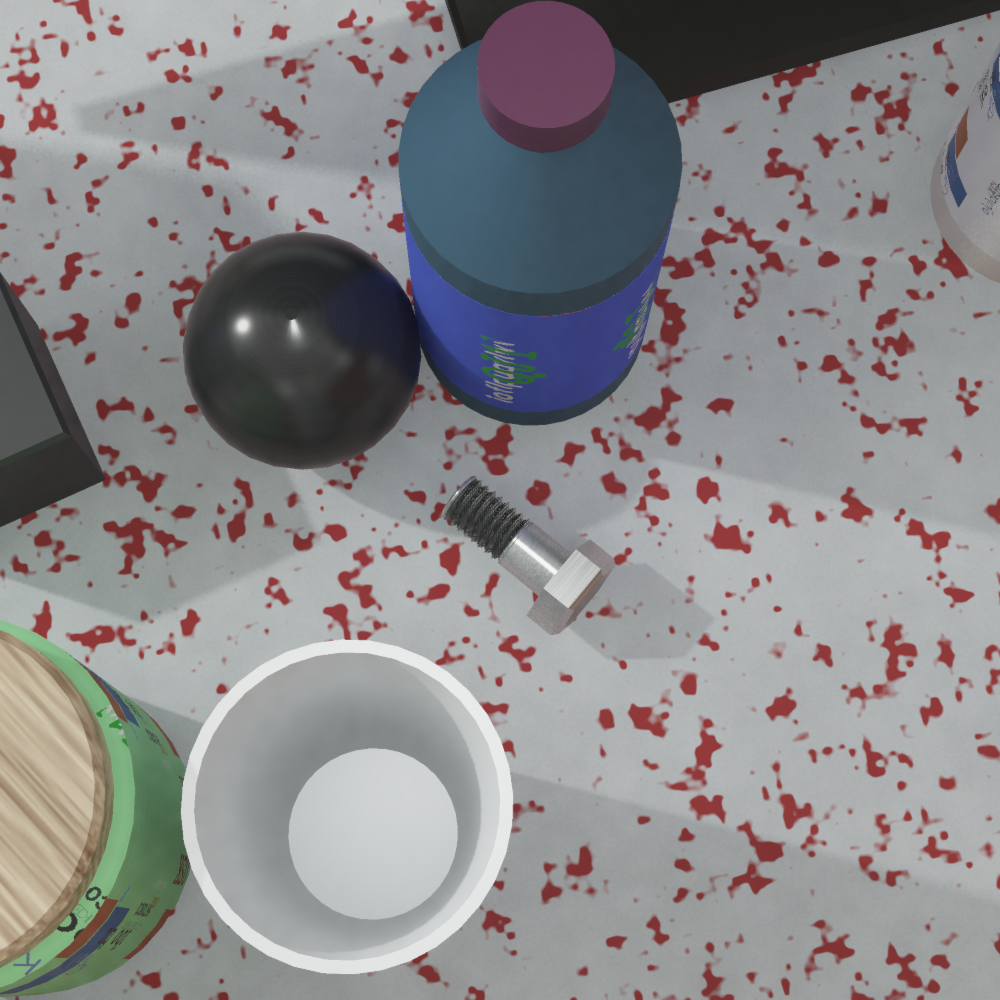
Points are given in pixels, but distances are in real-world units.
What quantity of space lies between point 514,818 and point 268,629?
0.089 metres

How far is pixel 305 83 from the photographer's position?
2.032 feet

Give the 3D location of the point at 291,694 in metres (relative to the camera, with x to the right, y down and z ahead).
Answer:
(-0.051, 0.048, 0.492)

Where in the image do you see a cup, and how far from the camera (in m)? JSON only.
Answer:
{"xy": [347, 806], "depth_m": 0.565}

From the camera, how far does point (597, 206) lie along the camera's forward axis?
46.4 cm

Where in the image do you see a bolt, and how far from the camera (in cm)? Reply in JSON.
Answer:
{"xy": [531, 555], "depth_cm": 56.5}

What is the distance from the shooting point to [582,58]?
0.435 metres

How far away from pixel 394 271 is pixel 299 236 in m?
0.059

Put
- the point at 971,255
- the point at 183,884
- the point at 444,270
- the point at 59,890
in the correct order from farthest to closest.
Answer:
1. the point at 971,255
2. the point at 183,884
3. the point at 444,270
4. the point at 59,890

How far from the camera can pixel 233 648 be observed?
0.579 meters

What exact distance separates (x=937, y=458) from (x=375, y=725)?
186 mm

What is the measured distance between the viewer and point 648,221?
477mm

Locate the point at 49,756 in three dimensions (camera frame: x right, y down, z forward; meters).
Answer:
(-0.101, 0.057, 0.448)

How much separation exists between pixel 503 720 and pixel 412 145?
0.177 metres

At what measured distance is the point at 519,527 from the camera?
56.9cm

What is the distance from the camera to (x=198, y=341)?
1.787 feet

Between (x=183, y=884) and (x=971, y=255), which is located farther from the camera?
(x=971, y=255)

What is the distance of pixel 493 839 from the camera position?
18.31 inches

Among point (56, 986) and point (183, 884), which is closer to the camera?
point (56, 986)
